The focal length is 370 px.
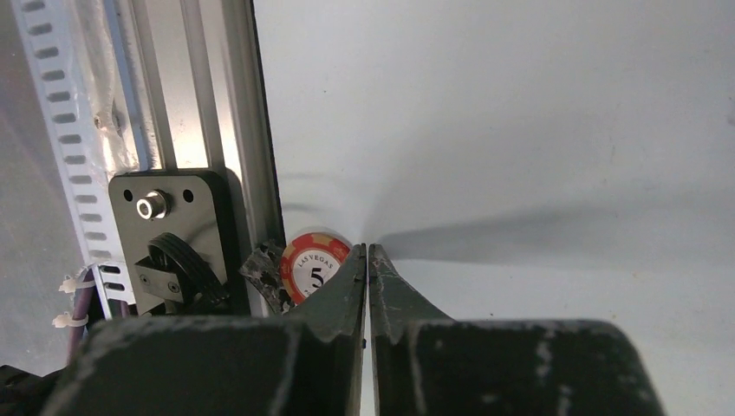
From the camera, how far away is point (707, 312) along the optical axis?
0.12 m

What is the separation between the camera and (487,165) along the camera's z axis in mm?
129

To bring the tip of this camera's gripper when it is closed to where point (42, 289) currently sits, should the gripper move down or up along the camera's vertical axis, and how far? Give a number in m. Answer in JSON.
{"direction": "down", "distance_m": 0.036}

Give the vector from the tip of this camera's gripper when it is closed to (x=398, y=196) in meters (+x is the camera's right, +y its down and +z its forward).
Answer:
(0.012, -0.024, -0.006)

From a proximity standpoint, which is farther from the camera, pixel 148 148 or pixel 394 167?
pixel 148 148

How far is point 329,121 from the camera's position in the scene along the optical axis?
5.73 inches

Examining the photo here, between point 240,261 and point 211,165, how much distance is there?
1.88 inches

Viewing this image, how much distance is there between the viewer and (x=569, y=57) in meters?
0.11

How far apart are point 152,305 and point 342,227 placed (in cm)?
11.9

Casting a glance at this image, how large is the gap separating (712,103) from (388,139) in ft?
0.31

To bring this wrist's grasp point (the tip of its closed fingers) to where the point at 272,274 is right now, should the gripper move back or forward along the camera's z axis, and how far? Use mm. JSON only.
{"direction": "forward", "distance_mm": 19}

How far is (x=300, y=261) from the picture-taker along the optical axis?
0.17 m

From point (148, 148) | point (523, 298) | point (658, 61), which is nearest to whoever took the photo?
point (658, 61)

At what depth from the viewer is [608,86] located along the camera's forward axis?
0.11 m

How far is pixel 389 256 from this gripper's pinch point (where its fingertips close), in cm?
1.0

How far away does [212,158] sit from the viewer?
0.567ft

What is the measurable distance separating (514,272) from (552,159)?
0.139 feet

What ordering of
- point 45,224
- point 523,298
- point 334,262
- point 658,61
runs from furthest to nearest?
1. point 45,224
2. point 334,262
3. point 523,298
4. point 658,61

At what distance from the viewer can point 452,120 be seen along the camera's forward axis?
0.13 m

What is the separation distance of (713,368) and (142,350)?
16.2cm

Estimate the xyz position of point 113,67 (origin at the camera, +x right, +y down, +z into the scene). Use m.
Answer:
(-0.120, -0.066, 0.173)

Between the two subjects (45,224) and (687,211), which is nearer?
(687,211)

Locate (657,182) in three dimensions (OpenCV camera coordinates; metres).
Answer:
(0.087, -0.008, 0.112)

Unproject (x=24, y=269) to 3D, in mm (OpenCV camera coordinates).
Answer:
(-235, 41, 251)

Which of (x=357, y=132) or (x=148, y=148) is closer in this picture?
(x=357, y=132)

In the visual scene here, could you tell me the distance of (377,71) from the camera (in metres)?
0.13

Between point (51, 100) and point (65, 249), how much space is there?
0.297 ft
